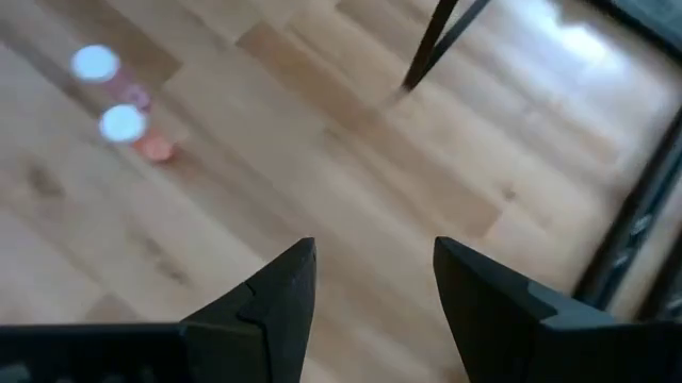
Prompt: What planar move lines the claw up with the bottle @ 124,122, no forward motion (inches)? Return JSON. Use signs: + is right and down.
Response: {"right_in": -6.5, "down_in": -0.7}

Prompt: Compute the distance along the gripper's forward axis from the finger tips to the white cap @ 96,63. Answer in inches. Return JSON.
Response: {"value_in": 6.4}

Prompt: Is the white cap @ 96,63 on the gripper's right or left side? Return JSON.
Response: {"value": "left"}

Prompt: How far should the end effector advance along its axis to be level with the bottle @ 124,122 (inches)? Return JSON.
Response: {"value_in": 5.5}

